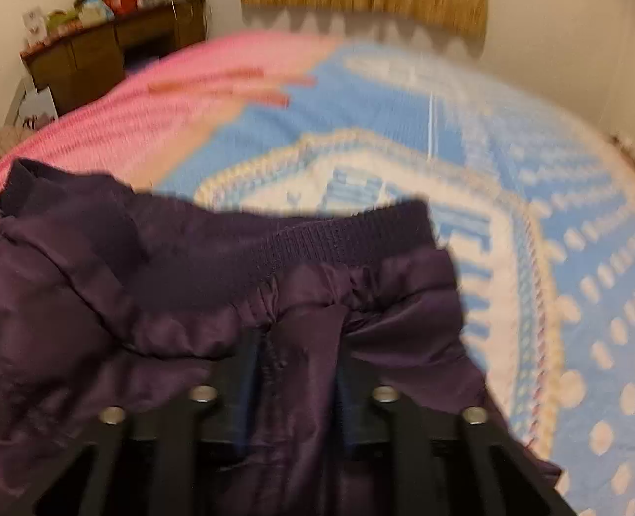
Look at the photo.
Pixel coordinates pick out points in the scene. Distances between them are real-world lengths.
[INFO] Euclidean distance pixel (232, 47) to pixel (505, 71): 1.522 metres
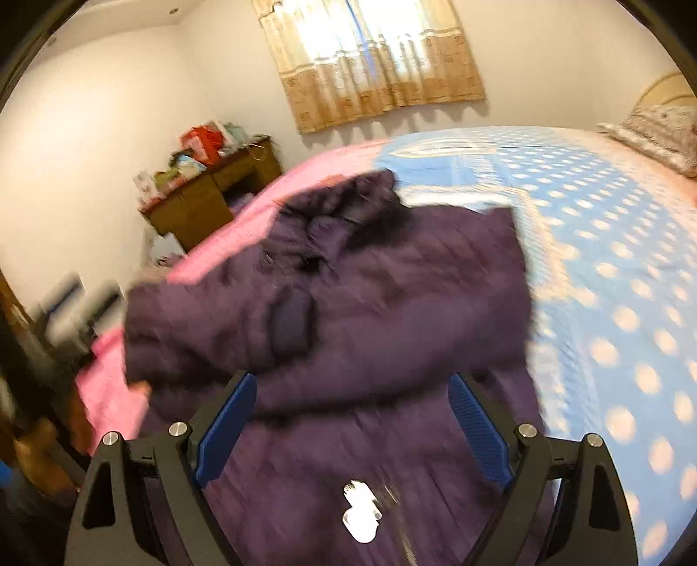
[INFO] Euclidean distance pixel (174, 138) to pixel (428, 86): 1.974 metres
